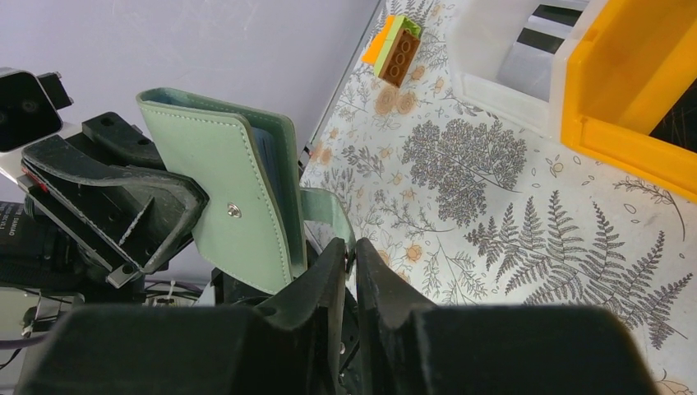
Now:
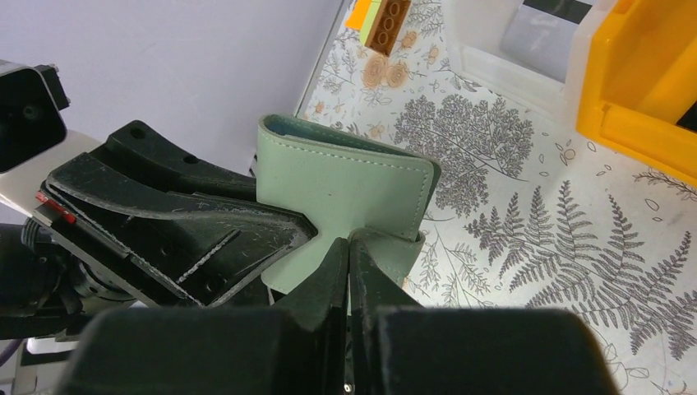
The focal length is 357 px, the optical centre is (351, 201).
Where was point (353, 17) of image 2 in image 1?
[368, 53]
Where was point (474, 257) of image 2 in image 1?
[473, 263]
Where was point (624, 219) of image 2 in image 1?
[606, 222]
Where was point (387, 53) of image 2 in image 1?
[398, 85]
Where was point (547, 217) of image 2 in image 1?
[539, 224]
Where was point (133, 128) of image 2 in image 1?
moved
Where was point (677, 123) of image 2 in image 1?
[650, 134]
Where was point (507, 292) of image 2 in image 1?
[503, 295]
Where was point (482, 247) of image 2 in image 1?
[480, 254]
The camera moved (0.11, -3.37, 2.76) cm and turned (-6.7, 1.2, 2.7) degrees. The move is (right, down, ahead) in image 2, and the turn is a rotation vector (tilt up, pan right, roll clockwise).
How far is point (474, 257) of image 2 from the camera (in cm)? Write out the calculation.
Same point in image 1: (473, 263)
Lens distortion: small
Corrected for the turn = (473, 263) rotated by (6.7, -1.2, -2.7) degrees = (465, 215)
Disparity in y = 215 - 257 = -42 px
Pixels from centre = 215 - 201 = 14 px
Depth = (focal length * move down - pixels from centre * move ahead) / disparity = (357 * (-3.37) - 14 * 2.76) / (-42) = (-1203.09 - 38.64) / (-42) = -1241.73 / (-42) = 29.6 cm
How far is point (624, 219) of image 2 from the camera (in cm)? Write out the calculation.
Same point in image 1: (606, 222)
Lens distortion: small
Corrected for the turn = (606, 222) rotated by (6.7, -1.2, -2.7) degrees = (595, 168)
Disparity in y = 168 - 219 = -51 px
Pixels from centre = 168 - 201 = -33 px
Depth = (focal length * move down - pixels from centre * move ahead) / disparity = (357 * (-3.37) - (-33) * 2.76) / (-51) = (-1203.09 - (-91.08)) / (-51) = -1112.01 / (-51) = 21.8 cm
